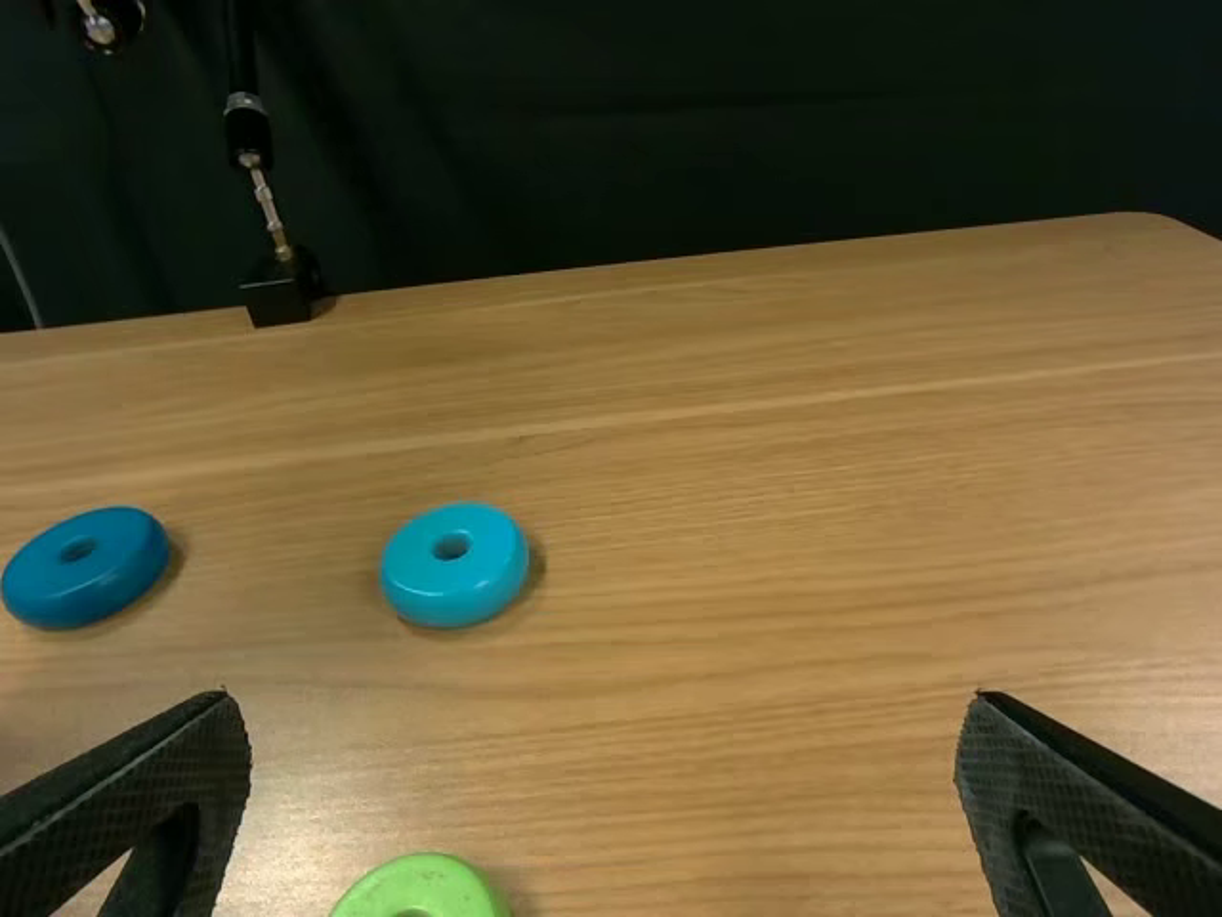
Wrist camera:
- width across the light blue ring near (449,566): 0.060 meters.
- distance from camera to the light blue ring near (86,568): 0.328 meters.
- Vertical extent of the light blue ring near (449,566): 0.020 meters.
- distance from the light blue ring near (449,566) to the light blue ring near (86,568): 0.170 meters.
